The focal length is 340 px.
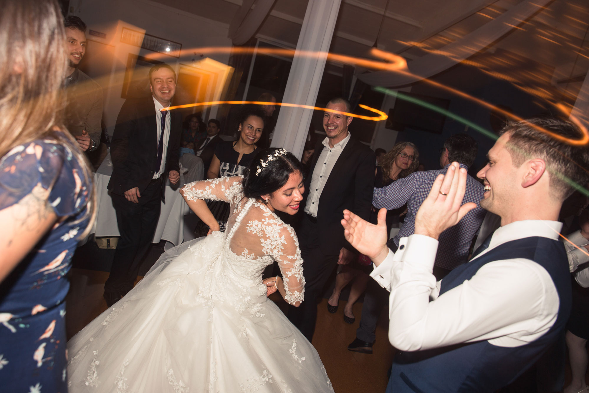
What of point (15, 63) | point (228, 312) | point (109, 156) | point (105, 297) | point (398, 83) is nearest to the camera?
point (15, 63)

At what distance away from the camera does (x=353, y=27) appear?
6902mm

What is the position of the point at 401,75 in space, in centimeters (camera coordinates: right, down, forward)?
(193, -218, 620)

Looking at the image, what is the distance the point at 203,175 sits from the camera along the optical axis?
4340 mm

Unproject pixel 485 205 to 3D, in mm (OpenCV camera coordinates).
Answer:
(638, 30, 1152)

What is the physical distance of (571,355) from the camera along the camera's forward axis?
8.77ft

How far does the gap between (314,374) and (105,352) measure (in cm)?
96

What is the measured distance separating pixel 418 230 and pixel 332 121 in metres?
1.88

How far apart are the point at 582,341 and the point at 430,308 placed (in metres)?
2.64

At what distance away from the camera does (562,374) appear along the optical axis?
205 cm

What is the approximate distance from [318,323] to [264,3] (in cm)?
379

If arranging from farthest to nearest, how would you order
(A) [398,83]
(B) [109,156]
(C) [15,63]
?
(A) [398,83] > (B) [109,156] > (C) [15,63]

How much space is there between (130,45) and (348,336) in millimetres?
6994

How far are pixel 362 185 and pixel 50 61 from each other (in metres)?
2.16

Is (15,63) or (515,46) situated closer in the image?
(15,63)

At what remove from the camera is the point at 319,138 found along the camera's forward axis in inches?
121

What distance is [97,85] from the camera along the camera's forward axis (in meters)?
2.55

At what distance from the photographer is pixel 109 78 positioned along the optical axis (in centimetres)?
698

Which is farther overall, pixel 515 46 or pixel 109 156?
pixel 515 46

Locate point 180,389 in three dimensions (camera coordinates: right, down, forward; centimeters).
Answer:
(-45, 76, 137)

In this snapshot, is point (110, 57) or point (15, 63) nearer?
point (15, 63)

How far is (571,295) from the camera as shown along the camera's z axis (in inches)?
36.3

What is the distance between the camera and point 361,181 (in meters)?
2.57
